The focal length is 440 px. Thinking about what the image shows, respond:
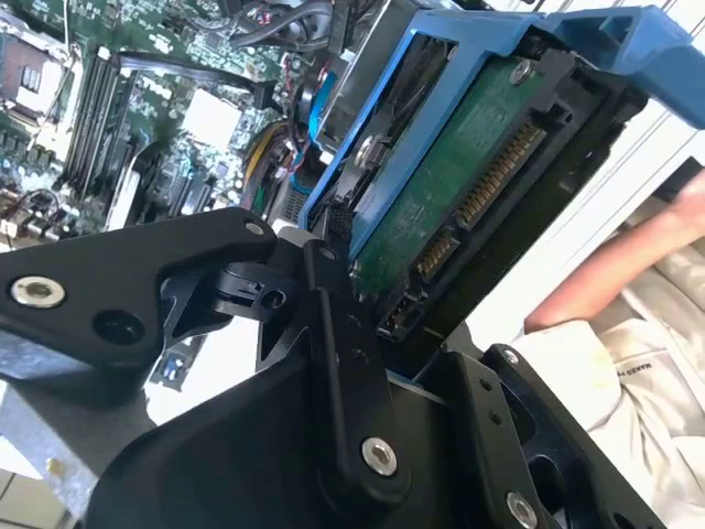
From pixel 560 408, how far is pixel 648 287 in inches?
27.20

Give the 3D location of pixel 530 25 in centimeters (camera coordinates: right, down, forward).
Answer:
(3.9, -5.2, 9.5)

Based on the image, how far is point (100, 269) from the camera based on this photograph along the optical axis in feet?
0.234

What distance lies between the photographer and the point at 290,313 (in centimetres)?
10.9

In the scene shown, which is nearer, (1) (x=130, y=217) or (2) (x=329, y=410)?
(2) (x=329, y=410)

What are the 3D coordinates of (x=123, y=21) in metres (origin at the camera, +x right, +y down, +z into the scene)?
(-0.195, -0.208, 0.370)

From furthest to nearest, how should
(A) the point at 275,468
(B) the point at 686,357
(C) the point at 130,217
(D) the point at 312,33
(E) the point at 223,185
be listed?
(B) the point at 686,357 → (E) the point at 223,185 → (C) the point at 130,217 → (D) the point at 312,33 → (A) the point at 275,468

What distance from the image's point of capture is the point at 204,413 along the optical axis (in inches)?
2.54

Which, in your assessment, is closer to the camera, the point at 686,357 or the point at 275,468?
the point at 275,468

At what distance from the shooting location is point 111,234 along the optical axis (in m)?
0.080

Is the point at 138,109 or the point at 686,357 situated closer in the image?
the point at 138,109

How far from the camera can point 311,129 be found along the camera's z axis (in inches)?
12.97

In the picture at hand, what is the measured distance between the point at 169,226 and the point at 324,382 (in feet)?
0.151

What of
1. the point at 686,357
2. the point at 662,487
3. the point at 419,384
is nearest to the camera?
the point at 419,384

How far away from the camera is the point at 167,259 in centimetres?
8.2

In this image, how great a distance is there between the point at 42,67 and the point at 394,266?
0.435 m

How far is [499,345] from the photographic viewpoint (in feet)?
0.391

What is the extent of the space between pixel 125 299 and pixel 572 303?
0.667 m

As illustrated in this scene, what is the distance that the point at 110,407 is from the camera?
0.209 ft

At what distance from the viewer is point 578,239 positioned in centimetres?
51.6

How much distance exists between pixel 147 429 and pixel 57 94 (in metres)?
0.450

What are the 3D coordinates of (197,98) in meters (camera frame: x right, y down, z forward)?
(-0.141, -0.151, 0.397)

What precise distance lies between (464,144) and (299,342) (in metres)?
0.060
